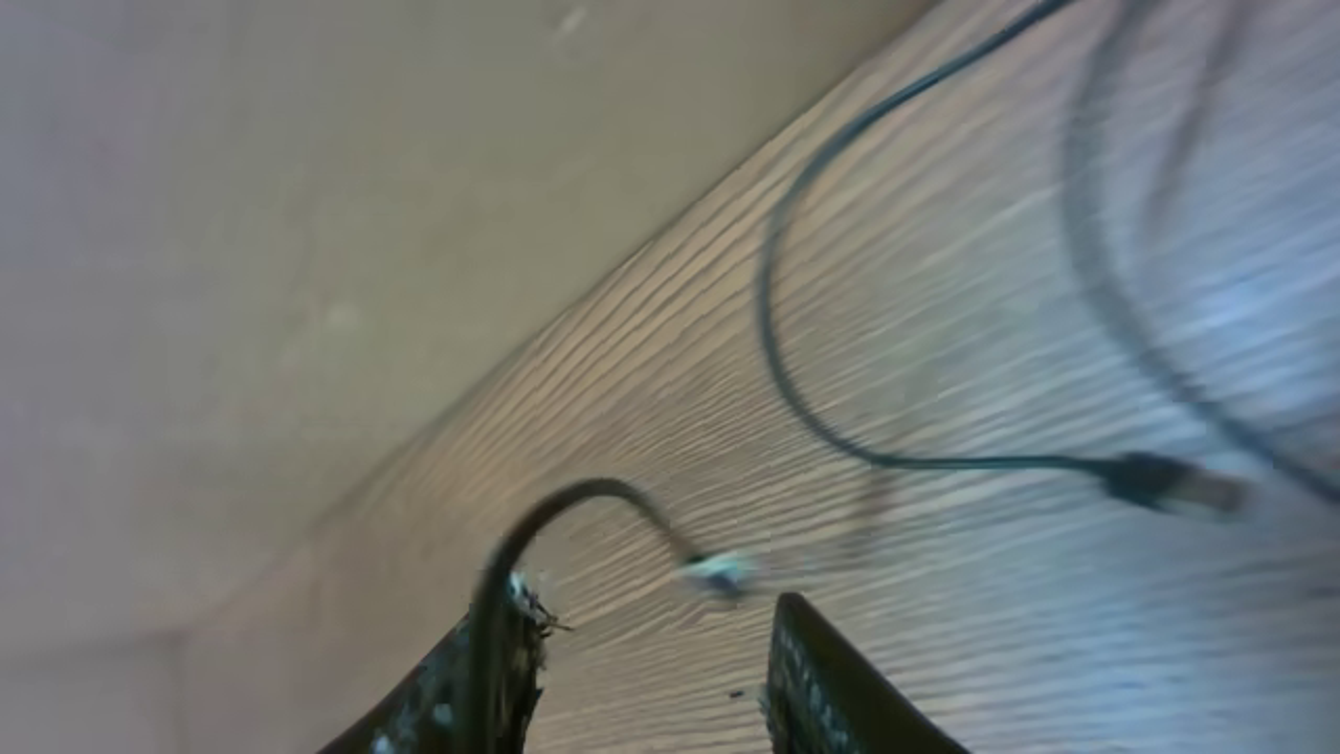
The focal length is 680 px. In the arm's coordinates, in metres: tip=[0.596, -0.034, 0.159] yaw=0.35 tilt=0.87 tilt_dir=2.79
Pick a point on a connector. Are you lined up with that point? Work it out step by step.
Connector: pixel (1160, 482)
Where the gripper would land if lowered straight down: (1013, 517)
Gap right in the picture: about 0.039 m
Gap up in the picture: about 0.013 m
Picture right, in the arm's axes = (cos(yaw), sin(yaw)) = (cos(0.35), sin(0.35)) = (0.939, 0.343)
Picture up, in the arm's axes = (-sin(yaw), cos(yaw)) = (-0.343, 0.939)
Move = gap right * picture right + gap up * picture up = 0.039 * (0.939, 0.343) + 0.013 * (-0.343, 0.939) = (0.032, 0.026) m
Target = tip + move = (0.596, -0.034) + (0.032, 0.026) = (0.628, -0.008) m
Length of the move = sqrt(0.032^2 + 0.026^2) = 0.041 m
Lined up (within 0.02 m)? 0.041 >= 0.02, so no
